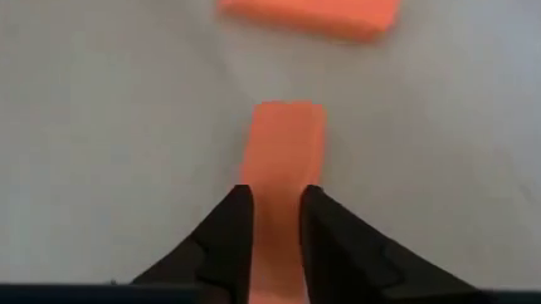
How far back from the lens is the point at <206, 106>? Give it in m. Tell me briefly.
Its depth is about 0.135m.
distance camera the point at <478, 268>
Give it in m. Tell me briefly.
About 0.121m from the camera.
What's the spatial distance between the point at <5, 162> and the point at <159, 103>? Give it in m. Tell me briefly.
Around 0.056m.
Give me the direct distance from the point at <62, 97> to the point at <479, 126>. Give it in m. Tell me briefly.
Approximately 0.138m.
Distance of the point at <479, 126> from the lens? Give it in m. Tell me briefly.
Around 0.132m.
